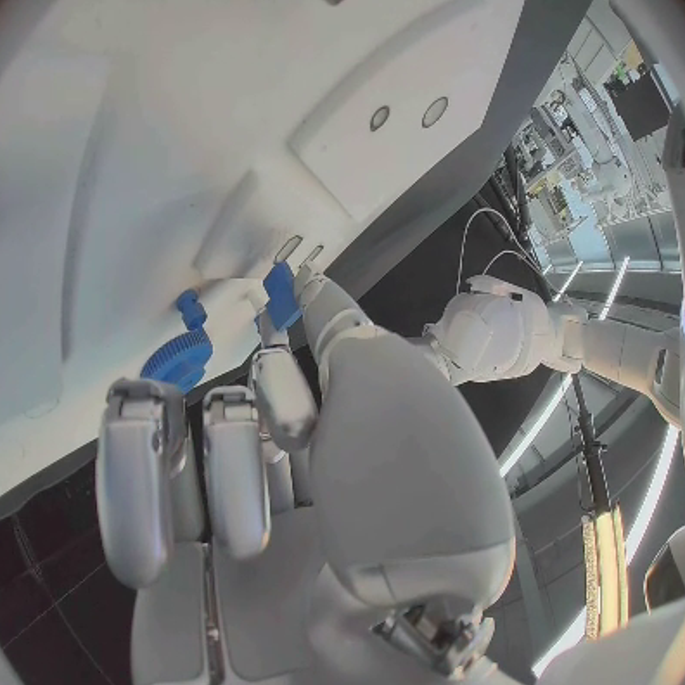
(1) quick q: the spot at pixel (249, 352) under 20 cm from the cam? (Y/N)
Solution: N
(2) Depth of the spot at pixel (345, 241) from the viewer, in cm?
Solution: 22.6 cm
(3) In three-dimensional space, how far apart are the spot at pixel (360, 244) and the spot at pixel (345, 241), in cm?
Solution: 5.4 cm
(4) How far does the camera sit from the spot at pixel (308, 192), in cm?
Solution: 12.3 cm
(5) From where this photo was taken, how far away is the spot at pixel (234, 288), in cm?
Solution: 15.3 cm
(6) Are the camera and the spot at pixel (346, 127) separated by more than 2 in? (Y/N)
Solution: Y
